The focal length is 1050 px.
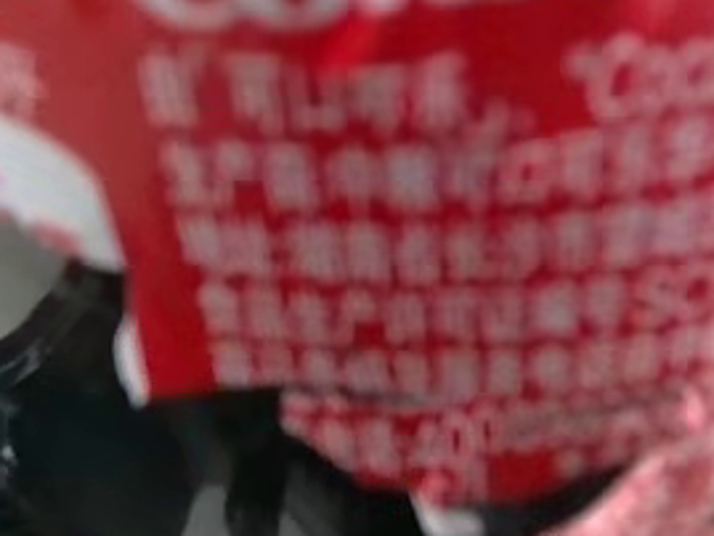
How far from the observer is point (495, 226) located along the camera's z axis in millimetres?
45

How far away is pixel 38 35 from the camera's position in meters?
0.041

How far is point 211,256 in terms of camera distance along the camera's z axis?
48 millimetres

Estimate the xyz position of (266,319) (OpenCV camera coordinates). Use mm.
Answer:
(-4, 2, 49)

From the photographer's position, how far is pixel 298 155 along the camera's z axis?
43 mm

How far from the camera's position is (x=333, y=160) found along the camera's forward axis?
0.043 metres

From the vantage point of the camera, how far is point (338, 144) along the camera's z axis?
4.2cm

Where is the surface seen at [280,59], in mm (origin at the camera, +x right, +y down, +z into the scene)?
(-3, -8, 40)

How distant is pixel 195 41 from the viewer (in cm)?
4.0

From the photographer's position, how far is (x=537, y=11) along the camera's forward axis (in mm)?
38

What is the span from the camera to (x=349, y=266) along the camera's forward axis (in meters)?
0.047

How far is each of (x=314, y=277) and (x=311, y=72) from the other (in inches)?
0.42

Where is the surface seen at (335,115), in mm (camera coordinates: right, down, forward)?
(-1, -6, 41)
